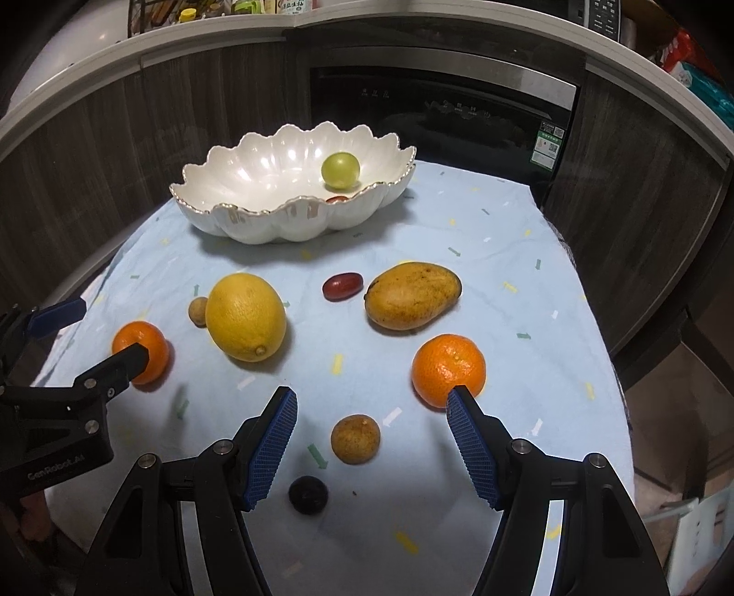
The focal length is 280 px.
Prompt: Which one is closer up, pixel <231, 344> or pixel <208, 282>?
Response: pixel <231, 344>

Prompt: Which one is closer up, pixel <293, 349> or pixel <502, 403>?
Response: pixel <502, 403>

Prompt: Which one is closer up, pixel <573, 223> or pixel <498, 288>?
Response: pixel <498, 288>

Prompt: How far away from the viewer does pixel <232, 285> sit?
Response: 15.8 centimeters

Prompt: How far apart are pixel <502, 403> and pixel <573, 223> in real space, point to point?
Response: 44.1 centimeters

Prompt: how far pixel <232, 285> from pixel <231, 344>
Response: 3.6 centimeters

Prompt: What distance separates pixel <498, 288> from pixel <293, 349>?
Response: 17.8 centimeters

